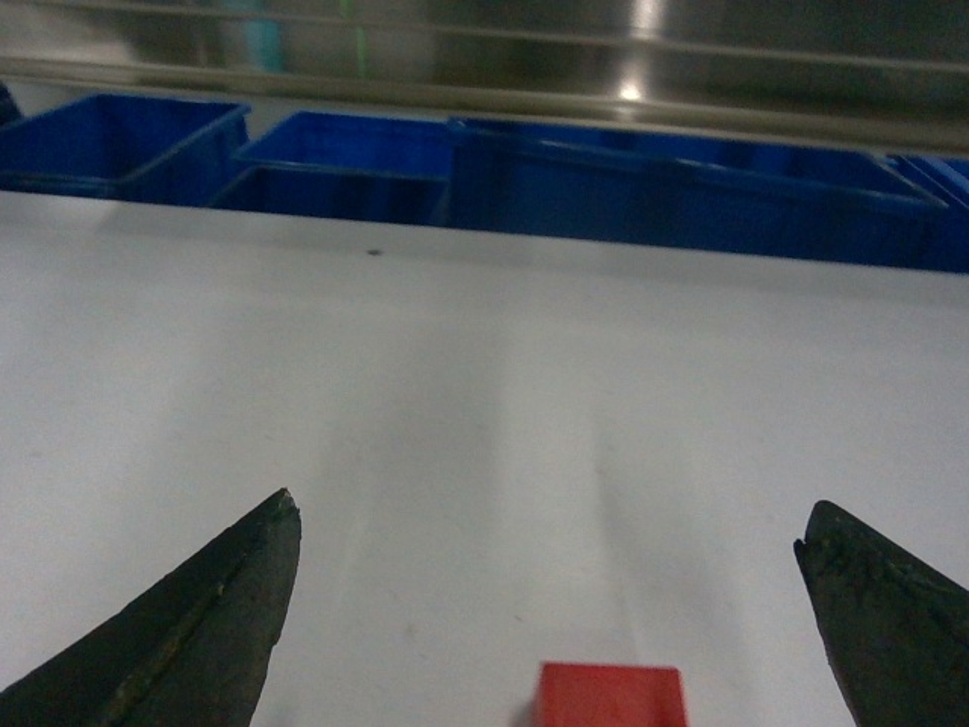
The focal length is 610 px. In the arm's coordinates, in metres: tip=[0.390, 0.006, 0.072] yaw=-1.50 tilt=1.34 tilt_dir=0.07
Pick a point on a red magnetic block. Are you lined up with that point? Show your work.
Red magnetic block: at (609, 694)
Spot straight below the gripper: (530, 666)
Offset right in the image ≈ 0.018 m
Offset up in the image ≈ -0.006 m
Image right, in the arm's axes = (cos(yaw), sin(yaw)) = (cos(-1.50), sin(-1.50)) = (0.071, -0.997)
Image up, in the arm's axes = (-sin(yaw), cos(yaw)) = (0.997, 0.071)
Move = offset right * image right + offset up * image up = 0.018 * (0.071, -0.997) + (-0.006) * (0.997, 0.071) = (-0.005, -0.018) m
Target = tip + move = (0.390, 0.006) + (-0.005, -0.018) = (0.385, -0.012) m
Length of the move = sqrt((-0.005)^2 + (-0.018)^2) = 0.019 m
Lined up (within 0.02 m)? 0.019 < 0.02, so yes
